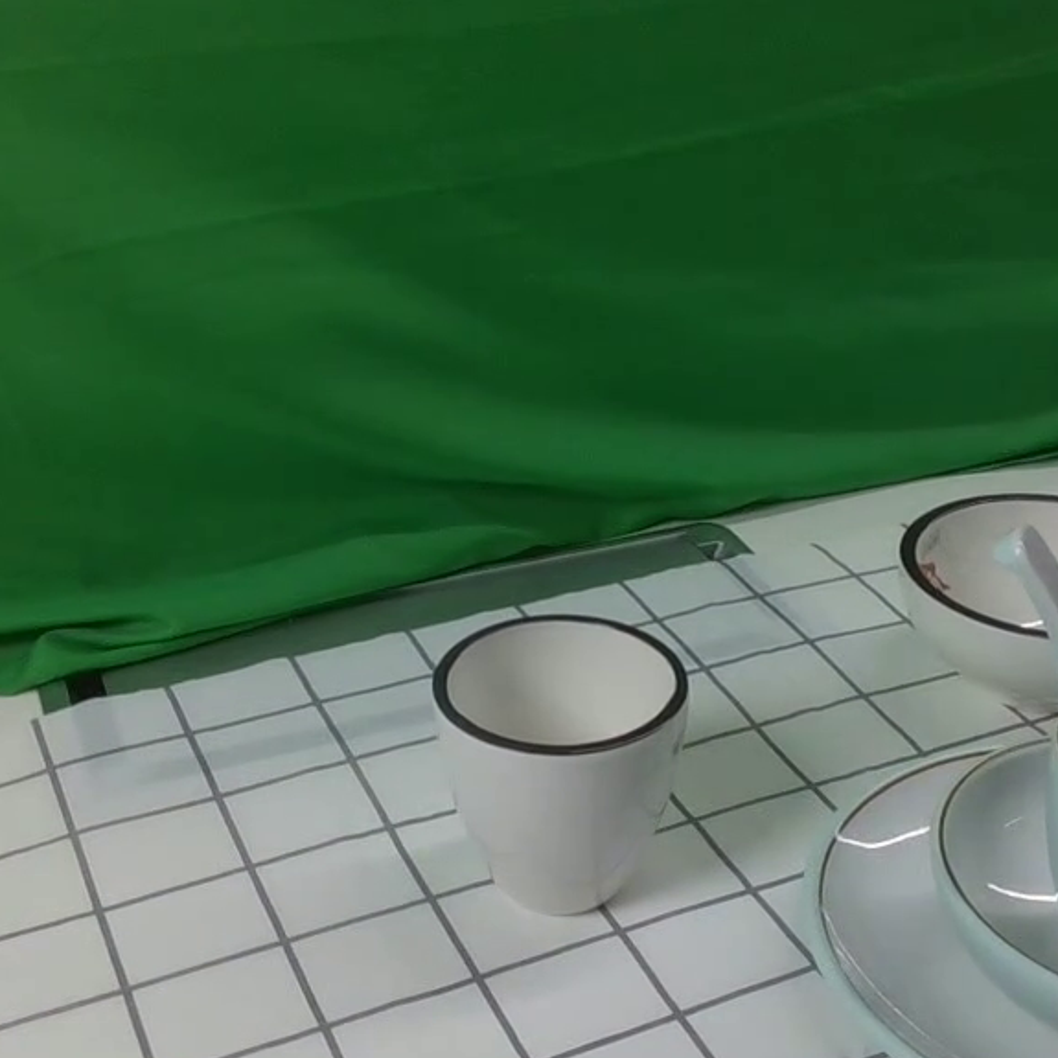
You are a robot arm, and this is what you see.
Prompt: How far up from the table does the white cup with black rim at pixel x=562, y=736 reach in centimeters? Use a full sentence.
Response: The white cup with black rim at pixel x=562, y=736 stands 7.6 cm high.

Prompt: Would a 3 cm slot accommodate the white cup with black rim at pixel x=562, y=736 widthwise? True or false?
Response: false

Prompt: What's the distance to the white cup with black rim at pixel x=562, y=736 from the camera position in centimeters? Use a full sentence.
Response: The distance between the lens and the white cup with black rim at pixel x=562, y=736 is 52.4 cm.

